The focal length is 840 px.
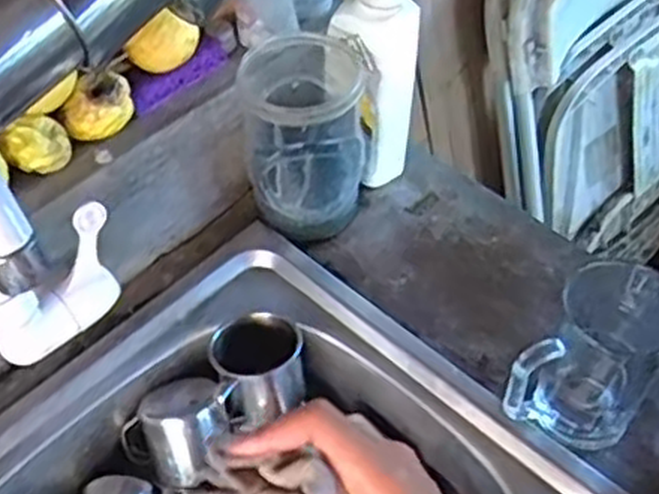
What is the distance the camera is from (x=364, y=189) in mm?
770

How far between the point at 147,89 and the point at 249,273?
6.79 inches

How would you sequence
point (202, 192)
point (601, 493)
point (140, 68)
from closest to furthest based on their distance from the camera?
point (601, 493) < point (140, 68) < point (202, 192)

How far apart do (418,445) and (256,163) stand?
256 mm

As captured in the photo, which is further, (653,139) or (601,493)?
(653,139)

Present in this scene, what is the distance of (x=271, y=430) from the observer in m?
0.361

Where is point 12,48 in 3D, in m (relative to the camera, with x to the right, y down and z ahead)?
(-0.142, -0.089, 0.372)

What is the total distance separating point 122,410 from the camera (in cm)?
66.9

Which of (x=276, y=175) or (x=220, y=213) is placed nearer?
(x=276, y=175)

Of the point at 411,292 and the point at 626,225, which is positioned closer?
the point at 411,292

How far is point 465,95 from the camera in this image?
1.014 m

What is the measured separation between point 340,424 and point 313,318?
326mm

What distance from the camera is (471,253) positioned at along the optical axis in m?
0.716

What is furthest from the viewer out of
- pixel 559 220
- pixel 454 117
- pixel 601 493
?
pixel 559 220

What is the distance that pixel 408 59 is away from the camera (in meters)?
0.678

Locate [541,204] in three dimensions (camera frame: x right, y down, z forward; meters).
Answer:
(0.276, -0.056, 1.108)

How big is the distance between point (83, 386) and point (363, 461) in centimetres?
36.3

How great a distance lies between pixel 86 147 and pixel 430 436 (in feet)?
1.125

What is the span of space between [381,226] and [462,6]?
1.155 ft

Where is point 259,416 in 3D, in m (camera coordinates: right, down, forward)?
(-0.055, 0.134, 0.667)

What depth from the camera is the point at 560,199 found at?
1.112m

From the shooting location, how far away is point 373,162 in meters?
0.748

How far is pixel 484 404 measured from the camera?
615 mm
